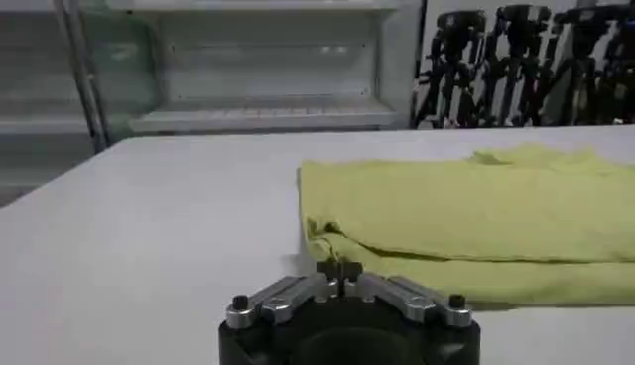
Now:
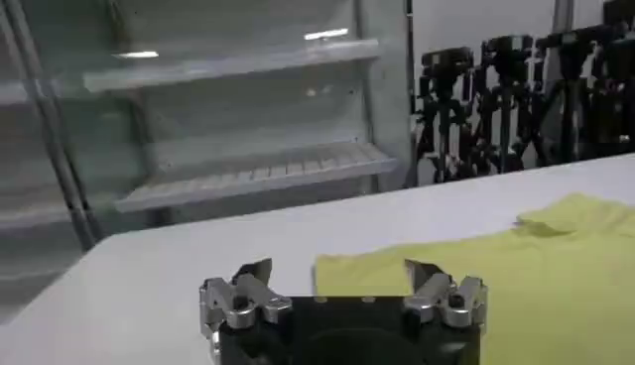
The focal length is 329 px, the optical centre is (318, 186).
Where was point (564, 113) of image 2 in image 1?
[566, 92]
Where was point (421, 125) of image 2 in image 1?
[426, 86]
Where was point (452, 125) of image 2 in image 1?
[456, 88]
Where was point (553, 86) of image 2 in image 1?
[561, 64]
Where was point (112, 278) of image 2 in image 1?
[133, 165]
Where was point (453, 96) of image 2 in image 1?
[462, 60]
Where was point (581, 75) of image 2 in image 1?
[591, 55]
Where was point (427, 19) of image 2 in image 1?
out of view
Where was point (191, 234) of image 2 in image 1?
[201, 144]
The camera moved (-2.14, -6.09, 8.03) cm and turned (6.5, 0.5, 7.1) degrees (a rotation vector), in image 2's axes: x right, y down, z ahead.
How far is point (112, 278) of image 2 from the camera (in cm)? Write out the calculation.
In image 1: (133, 165)
Lens distortion: small
Without the rotation = (133, 165) rotated by (-6.5, -0.5, -7.1) degrees = (130, 226)
Parallax in y = 226 - 278 = -52 px
Pixels from centre = 226 - 186 = 40 px
Depth = (focal length * move down - pixels from centre * move ahead) / parallax = (329 * (-6.09) - 40 * 8.03) / (-52) = (-2003.61 - 321.2) / (-52) = -2324.81 / (-52) = 44.7 cm
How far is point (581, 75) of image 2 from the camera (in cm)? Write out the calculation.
In image 1: (591, 55)
Lens distortion: small
Without the rotation = (591, 55) rotated by (-6.5, -0.5, -7.1) degrees = (560, 67)
Parallax in x = 560 - 581 = -21 px
Pixels from centre = 560 - 318 = 242 px
Depth = (focal length * move right - pixels from centre * move ahead) / parallax = (329 * (-2.14) - 242 * 8.03) / (-21) = (-704.06 - 1943.26) / (-21) = -2647.32 / (-21) = 126.1 cm
